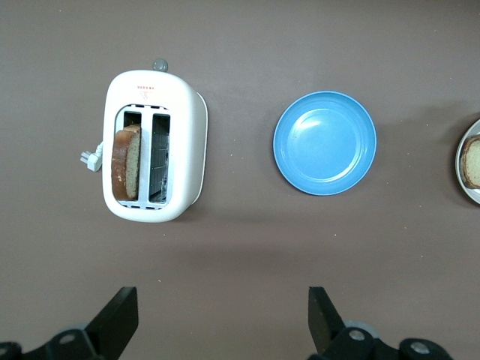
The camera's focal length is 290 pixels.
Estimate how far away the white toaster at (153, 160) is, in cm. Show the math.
True size: about 21.4 cm
Opposite edges: (149, 221), (159, 71)
Size in pixels = sqrt((159 - 149)^2 + (221 - 71)^2) = 150 px
Distance from the camera = focal length * true size / size in pixels = 290 * 21.4 / 150 = 41.4 cm
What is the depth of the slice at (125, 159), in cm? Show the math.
True size: about 10.0 cm
Opposite edges: (124, 200), (127, 127)
Size in pixels = sqrt((127 - 124)^2 + (200 - 127)^2) = 73 px
Distance from the camera = focal length * true size / size in pixels = 290 * 10.0 / 73 = 39.7 cm
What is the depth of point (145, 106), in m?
0.41
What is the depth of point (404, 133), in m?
0.57
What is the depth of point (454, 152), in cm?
58.1
